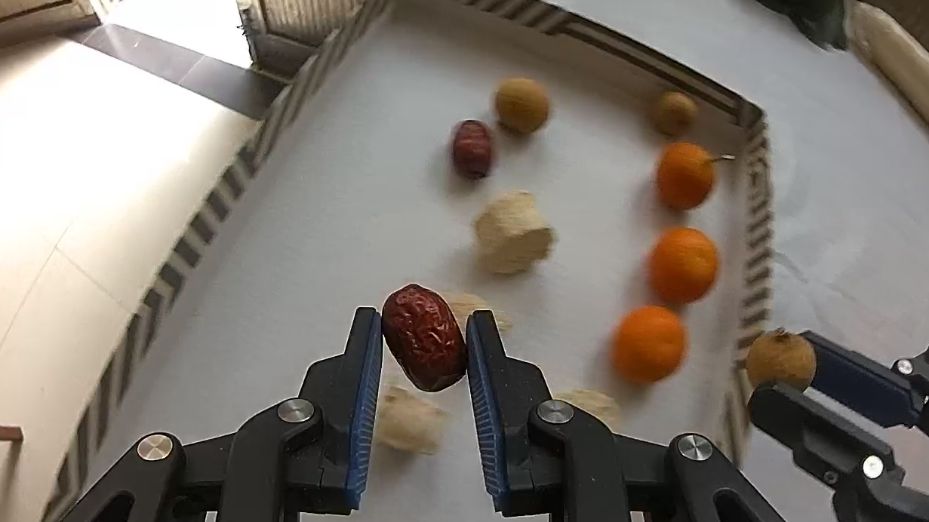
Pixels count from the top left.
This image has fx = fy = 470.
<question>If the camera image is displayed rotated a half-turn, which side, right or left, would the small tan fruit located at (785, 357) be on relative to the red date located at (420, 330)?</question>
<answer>left</answer>
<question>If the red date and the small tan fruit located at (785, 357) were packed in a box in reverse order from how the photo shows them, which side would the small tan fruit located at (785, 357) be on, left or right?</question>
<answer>left</answer>
